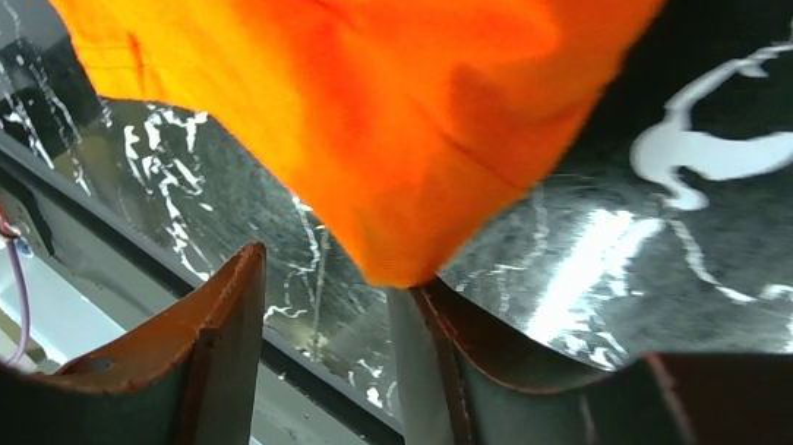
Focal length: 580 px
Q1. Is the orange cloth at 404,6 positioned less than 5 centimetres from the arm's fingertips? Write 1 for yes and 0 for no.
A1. 0

